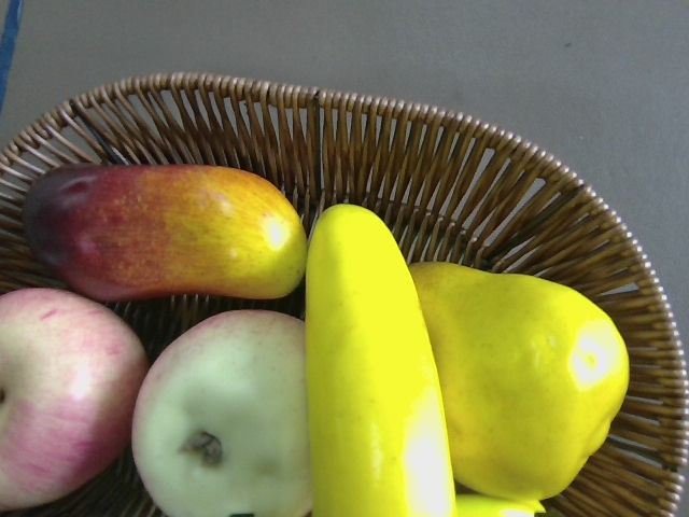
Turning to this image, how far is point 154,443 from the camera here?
0.16m

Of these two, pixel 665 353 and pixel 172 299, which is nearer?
pixel 665 353

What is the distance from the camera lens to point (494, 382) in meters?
0.15

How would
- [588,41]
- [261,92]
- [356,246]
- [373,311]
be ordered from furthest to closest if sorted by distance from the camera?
[588,41] > [261,92] > [356,246] > [373,311]

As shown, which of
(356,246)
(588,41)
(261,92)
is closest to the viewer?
(356,246)

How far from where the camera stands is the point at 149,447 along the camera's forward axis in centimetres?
16.5

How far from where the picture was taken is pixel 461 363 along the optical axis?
157mm

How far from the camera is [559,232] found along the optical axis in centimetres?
19.5

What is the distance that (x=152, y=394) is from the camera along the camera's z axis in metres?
0.17

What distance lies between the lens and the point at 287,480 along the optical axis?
15.8cm

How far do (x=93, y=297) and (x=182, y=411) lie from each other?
71mm

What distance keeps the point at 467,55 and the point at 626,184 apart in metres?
0.09

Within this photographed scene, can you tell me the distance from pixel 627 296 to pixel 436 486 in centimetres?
10.7

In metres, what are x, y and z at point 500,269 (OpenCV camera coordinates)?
(0.067, 0.006, 0.218)

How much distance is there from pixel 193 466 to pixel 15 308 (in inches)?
3.54

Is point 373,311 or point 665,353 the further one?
point 665,353

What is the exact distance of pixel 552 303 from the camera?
0.522 ft

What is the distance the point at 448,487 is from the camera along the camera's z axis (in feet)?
0.43

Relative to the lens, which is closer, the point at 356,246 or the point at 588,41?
the point at 356,246

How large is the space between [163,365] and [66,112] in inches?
4.80

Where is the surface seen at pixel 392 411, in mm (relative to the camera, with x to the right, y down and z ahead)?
(13, 42, 136)

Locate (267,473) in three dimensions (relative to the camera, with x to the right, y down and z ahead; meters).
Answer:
(-0.025, 0.069, 0.158)

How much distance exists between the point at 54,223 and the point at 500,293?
6.67 inches
